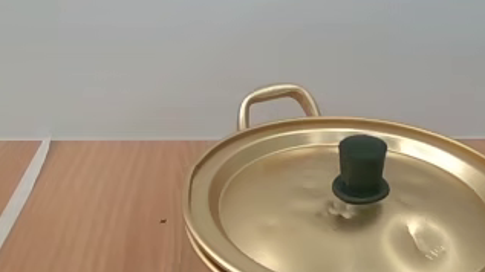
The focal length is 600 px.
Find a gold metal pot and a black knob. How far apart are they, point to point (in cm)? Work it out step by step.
Gold metal pot: pixel (374, 242), depth ≈ 25.8 cm
Black knob: pixel (361, 184), depth ≈ 27.7 cm
Offset across the image ≈ 2.5 cm
Depth offset = 27.7 - 25.8 = 1.9 cm
Distance = √(offset across the image² + depth offset²) = √(2.5² + 1.9²) = 3.1 cm
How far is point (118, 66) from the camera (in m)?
0.462
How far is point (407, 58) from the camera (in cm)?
46.8
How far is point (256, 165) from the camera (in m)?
0.324
